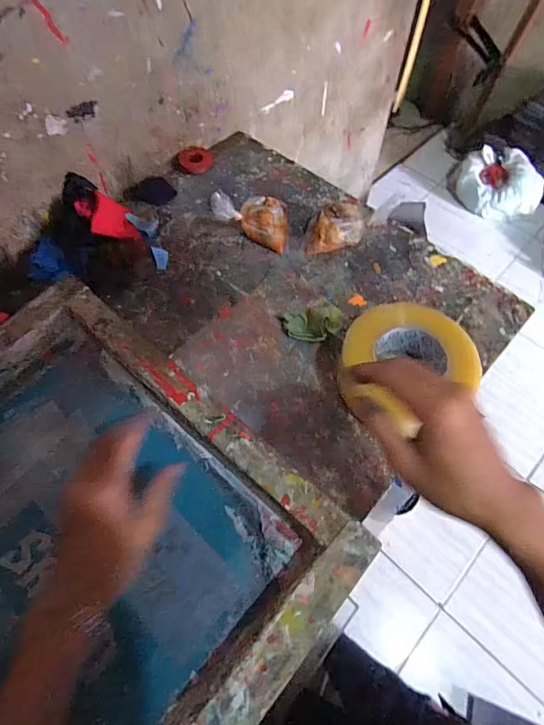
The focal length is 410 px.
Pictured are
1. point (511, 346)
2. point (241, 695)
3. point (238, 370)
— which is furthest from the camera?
point (511, 346)

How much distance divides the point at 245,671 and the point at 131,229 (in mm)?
541

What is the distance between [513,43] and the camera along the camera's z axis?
1264 mm

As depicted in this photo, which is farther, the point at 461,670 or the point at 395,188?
the point at 395,188

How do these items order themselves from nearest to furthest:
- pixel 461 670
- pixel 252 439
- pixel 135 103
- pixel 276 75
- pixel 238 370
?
pixel 252 439 → pixel 238 370 → pixel 135 103 → pixel 276 75 → pixel 461 670

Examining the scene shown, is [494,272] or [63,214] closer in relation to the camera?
[63,214]

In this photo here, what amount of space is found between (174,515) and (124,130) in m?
0.510

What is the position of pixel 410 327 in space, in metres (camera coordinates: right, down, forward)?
(0.153, -0.039, 0.459)

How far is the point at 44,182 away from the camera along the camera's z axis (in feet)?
1.774

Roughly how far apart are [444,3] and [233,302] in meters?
1.473

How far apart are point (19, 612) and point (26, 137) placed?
51.7cm

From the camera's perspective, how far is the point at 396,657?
928 mm

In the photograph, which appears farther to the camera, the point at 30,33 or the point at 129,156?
the point at 129,156

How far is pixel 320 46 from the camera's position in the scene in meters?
0.717

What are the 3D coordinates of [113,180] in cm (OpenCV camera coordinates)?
(-23.4, -26.8, 60.7)

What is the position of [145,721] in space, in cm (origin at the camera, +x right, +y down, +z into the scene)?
(-10.2, 28.8, 33.3)

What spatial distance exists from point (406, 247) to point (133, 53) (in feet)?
1.409

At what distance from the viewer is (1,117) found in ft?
1.505

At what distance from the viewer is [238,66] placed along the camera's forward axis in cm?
63.2

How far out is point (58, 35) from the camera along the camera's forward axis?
0.445m

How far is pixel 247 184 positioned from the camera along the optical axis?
0.651 m

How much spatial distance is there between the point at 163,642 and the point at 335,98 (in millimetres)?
936

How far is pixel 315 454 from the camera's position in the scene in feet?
1.490
